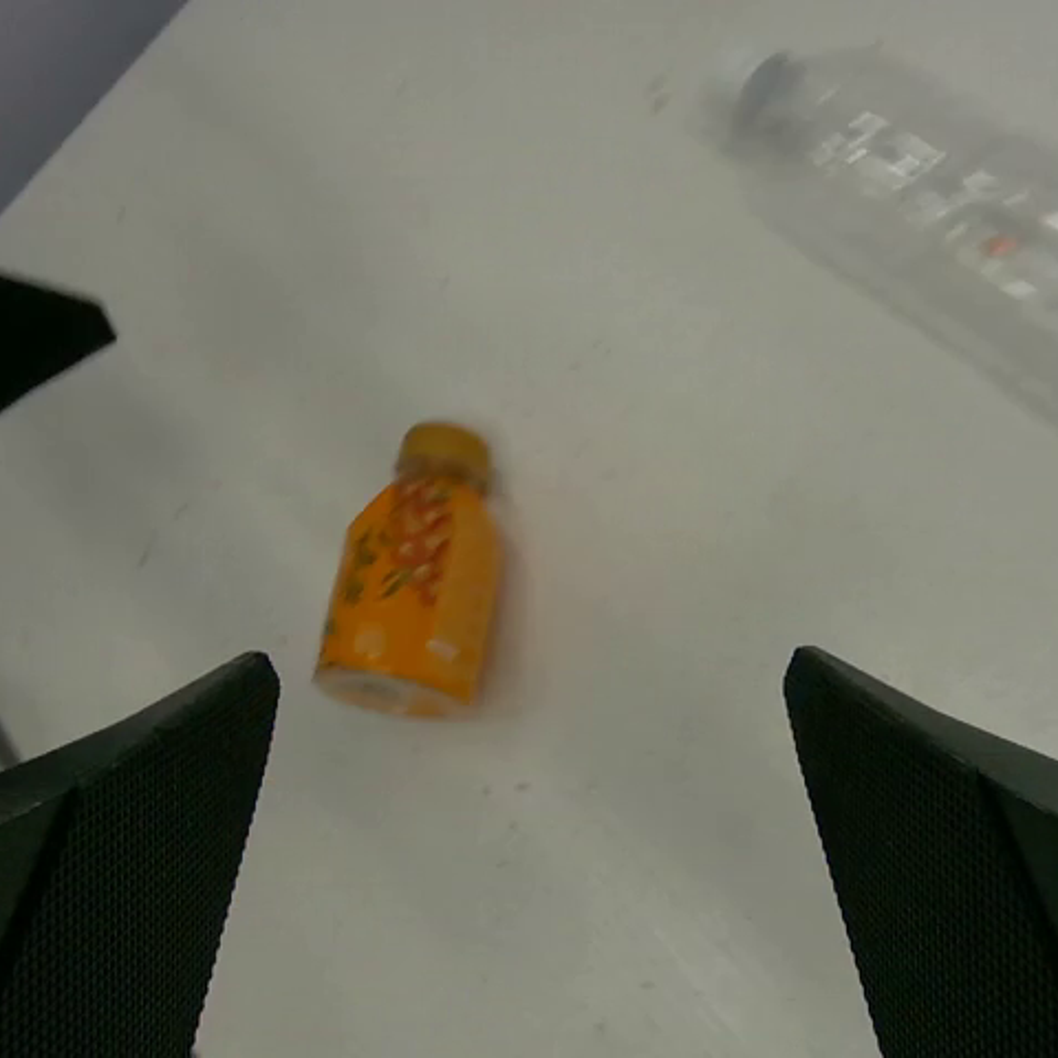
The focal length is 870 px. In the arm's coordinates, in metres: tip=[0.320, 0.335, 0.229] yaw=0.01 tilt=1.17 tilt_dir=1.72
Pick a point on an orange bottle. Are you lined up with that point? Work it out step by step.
Orange bottle: pixel (417, 583)
Where the gripper would land if lowered vertically: (695, 724)
Error right in the picture ~ -0.091 m
Error up in the picture ~ 0.049 m
Picture right, in the arm's axes = (cos(yaw), sin(yaw)) = (cos(0.01), sin(0.01)) = (1.000, 0.010)
Picture up, in the arm's axes = (-sin(yaw), cos(yaw)) = (-0.010, 1.000)
Move = error right * picture right + error up * picture up = -0.091 * (1.000, 0.010) + 0.049 * (-0.010, 1.000) = (-0.091, 0.048) m
Goal = tip + move = (0.320, 0.335) + (-0.091, 0.048) = (0.229, 0.383) m
Length of the move = sqrt((-0.091)**2 + 0.048**2) = 0.103 m
Lined up (within 0.02 m)? 0.103 >= 0.02, so no
